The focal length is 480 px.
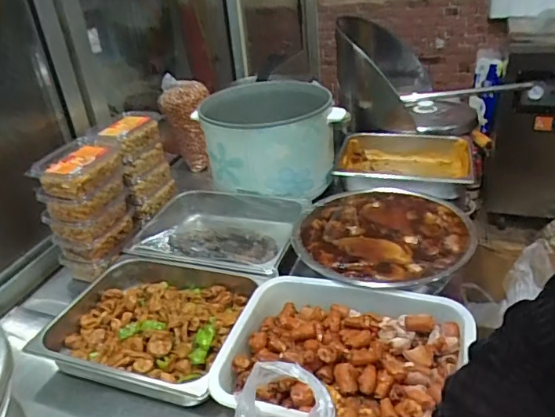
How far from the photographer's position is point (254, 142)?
1.035 m

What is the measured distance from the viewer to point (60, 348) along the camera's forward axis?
79.1 cm

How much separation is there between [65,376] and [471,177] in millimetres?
939

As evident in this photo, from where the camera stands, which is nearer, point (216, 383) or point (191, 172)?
point (216, 383)

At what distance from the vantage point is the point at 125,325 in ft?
2.612

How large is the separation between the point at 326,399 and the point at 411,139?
3.576ft

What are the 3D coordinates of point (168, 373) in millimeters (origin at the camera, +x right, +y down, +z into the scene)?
(-166, 250, 734)

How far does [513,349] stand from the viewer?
32.8 centimetres

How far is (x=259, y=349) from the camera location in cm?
70.8

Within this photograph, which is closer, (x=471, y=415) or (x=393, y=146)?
(x=471, y=415)

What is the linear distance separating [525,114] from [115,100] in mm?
1901

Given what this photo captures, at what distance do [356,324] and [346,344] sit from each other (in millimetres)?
45

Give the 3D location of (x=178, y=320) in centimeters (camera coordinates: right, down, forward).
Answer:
(-16.2, 18.4, 79.3)

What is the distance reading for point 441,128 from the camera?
1.401 meters

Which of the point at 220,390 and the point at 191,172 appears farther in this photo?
the point at 191,172

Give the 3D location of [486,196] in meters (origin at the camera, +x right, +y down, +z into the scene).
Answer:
(0.957, -0.056, 2.222)

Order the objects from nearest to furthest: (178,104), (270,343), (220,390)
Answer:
1. (220,390)
2. (270,343)
3. (178,104)

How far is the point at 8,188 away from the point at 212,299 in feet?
3.885

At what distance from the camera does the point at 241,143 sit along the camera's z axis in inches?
41.19

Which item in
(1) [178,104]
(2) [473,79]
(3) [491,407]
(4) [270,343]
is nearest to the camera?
(3) [491,407]

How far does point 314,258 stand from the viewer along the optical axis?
83.7 cm

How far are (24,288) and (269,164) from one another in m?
0.577

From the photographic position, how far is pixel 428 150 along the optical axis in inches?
54.29
